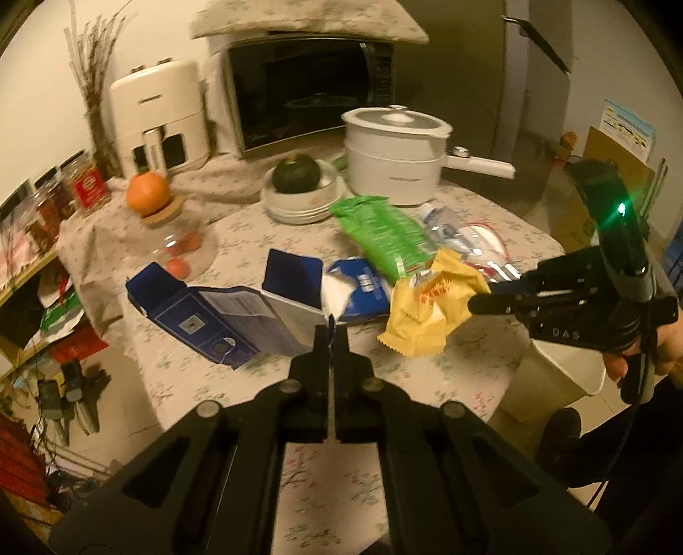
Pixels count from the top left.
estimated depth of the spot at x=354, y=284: 320 mm
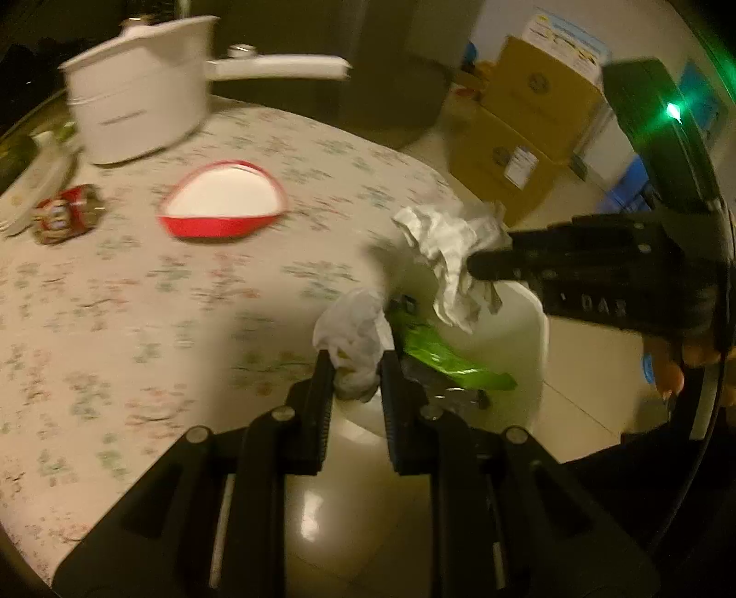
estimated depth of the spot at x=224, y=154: 294 mm
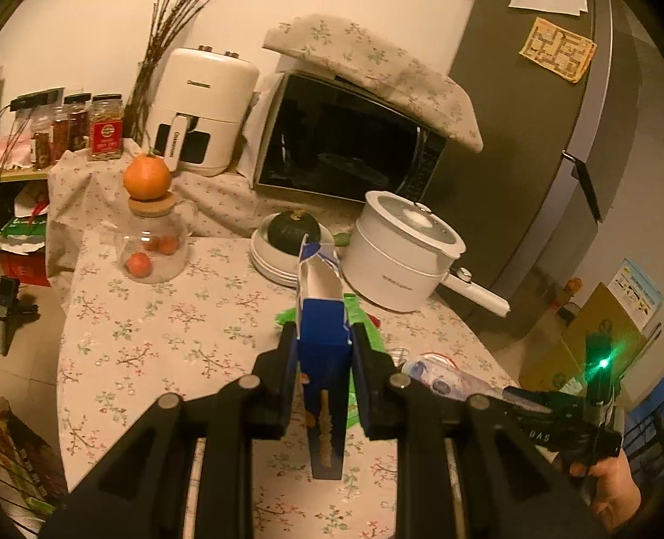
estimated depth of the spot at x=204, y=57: 367 mm
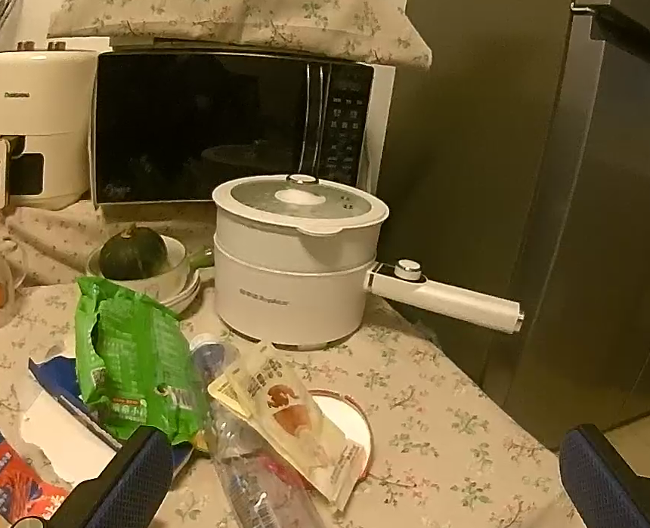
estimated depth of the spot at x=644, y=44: 495 mm
